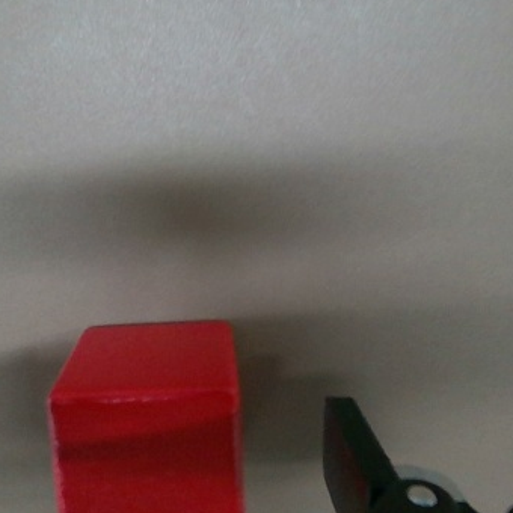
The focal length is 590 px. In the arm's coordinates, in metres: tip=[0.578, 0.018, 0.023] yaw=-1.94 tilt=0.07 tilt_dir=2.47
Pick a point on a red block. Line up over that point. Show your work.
Red block: pixel (144, 402)
Going straight down, the gripper lands at: (153, 410)
Error right in the image ≈ -0.001 m
Error up in the image ≈ 0.011 m
Image right, in the arm's axes = (cos(yaw), sin(yaw)) = (cos(-1.94), sin(-1.94)) = (-0.361, -0.933)
Image up, in the arm's axes = (-sin(yaw), cos(yaw)) = (0.933, -0.361)
Move = error right × image right + error up × image up = -0.001 × (-0.361, -0.933) + 0.011 × (0.933, -0.361) = (0.011, -0.003) m
Target = tip + move = (0.578, 0.018) + (0.011, -0.003) = (0.589, 0.015) m
Length of the move = √(0.011² + (-0.003)²) = 0.011 m
Lined up to begin with (within 0.02 m)? 0.011 < 0.02, so yes
